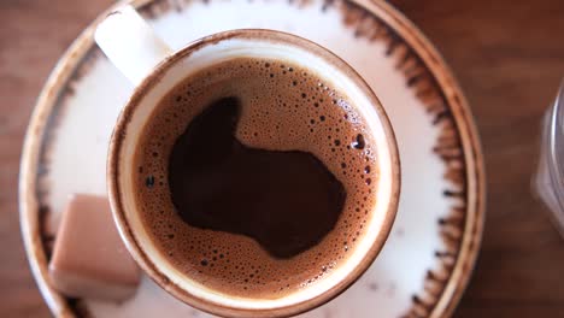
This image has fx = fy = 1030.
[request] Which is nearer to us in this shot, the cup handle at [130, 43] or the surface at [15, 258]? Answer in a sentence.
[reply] Between the cup handle at [130, 43] and the surface at [15, 258], the one closer to the camera is the cup handle at [130, 43].
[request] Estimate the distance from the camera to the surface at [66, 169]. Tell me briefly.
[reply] The depth of the surface at [66, 169] is 0.268 meters.
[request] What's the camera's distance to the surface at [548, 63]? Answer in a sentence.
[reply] The z-distance from the camera to the surface at [548, 63] is 0.299 meters.
